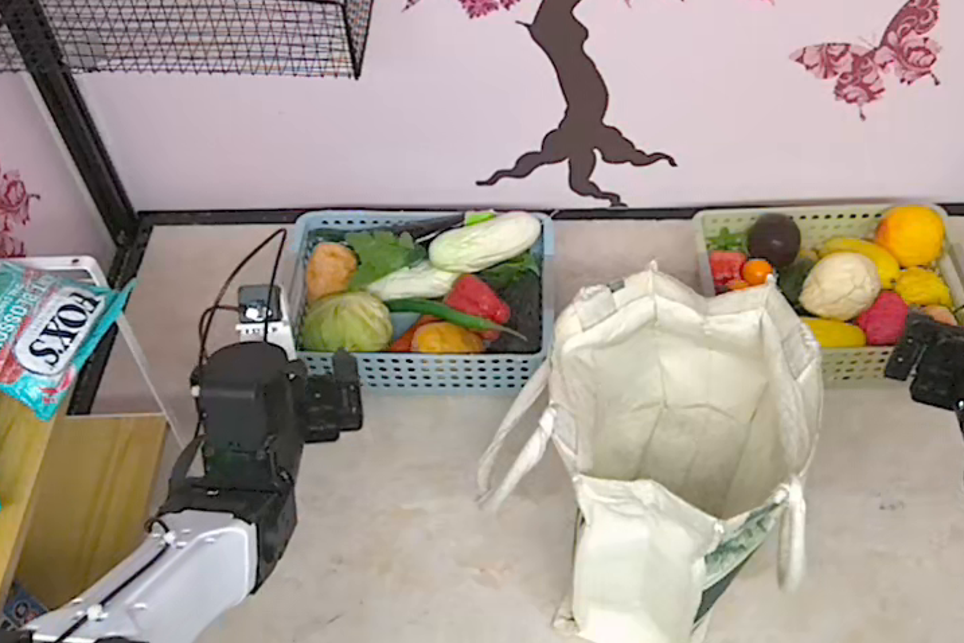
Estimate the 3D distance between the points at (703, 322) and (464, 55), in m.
0.451
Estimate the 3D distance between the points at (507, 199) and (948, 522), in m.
0.641
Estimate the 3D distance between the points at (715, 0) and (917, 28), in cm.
23.9
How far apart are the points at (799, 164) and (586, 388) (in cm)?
51.7
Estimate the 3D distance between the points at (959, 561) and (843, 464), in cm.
14.2
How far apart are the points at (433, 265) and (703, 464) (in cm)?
36.2
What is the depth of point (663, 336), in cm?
94.1
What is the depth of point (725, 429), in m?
1.027
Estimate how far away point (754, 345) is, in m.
0.875
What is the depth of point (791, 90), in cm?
115.8
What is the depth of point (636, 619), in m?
0.878
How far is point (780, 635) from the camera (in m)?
0.899
